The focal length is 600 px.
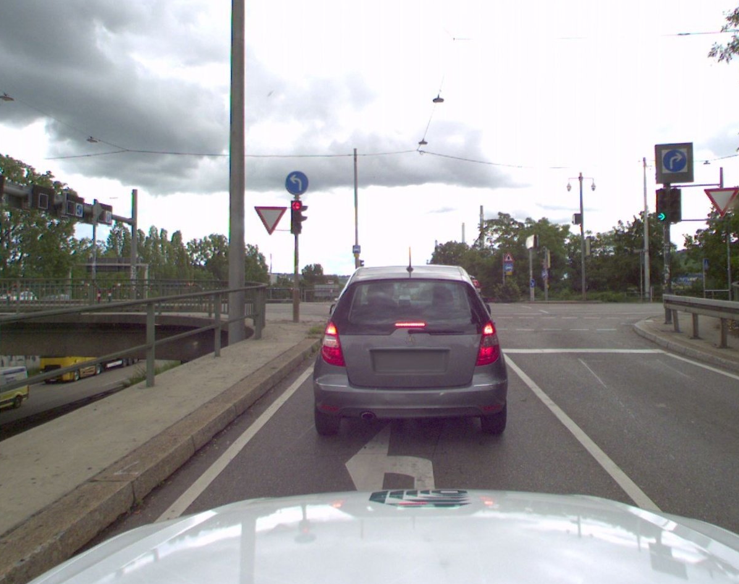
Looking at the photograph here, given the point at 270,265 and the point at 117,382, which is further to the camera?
the point at 117,382

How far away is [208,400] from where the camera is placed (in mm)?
6327

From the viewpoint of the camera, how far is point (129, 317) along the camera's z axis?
17480mm

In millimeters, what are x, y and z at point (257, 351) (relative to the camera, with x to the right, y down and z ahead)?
(-1769, 940, 10007)

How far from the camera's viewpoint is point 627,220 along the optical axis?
4892 cm

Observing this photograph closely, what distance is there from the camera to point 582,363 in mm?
9317

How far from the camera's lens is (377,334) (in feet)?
17.1

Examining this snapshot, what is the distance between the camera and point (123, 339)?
1901cm

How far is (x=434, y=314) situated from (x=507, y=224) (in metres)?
69.7

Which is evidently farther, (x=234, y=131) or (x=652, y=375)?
(x=234, y=131)

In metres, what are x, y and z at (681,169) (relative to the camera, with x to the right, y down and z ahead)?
(7.99, -3.08, 14.56)

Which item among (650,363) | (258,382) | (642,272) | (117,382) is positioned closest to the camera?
(258,382)

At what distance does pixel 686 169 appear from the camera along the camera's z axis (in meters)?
14.5

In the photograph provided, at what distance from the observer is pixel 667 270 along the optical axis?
157 feet

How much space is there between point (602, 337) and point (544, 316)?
20.8 ft

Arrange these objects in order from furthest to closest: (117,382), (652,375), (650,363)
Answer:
1. (117,382)
2. (650,363)
3. (652,375)

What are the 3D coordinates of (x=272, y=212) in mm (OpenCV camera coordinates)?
(-2381, -2019, 15424)

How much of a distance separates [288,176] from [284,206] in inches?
30.5

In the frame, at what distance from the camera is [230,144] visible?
1192 cm

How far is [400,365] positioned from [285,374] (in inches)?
140

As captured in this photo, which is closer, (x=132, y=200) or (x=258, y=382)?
(x=258, y=382)

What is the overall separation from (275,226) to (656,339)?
30.8 ft

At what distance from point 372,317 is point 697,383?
4.94 m
